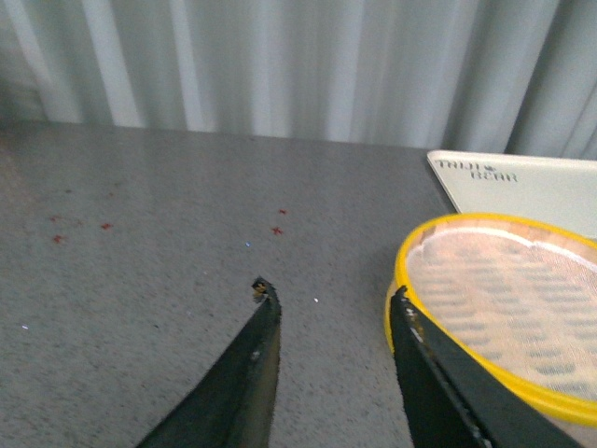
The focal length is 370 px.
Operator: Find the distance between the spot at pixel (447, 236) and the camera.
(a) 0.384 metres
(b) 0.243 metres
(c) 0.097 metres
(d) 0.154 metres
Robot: a
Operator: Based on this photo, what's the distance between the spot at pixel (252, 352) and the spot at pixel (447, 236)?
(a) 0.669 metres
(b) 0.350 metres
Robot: b
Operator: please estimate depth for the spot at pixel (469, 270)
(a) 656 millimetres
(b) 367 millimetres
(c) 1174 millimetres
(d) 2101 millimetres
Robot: b
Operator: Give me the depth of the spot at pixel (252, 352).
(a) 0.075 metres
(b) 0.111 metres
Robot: a
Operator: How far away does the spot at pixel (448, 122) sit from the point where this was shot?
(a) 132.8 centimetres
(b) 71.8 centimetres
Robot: b
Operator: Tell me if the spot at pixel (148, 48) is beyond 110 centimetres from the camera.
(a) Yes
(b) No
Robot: b
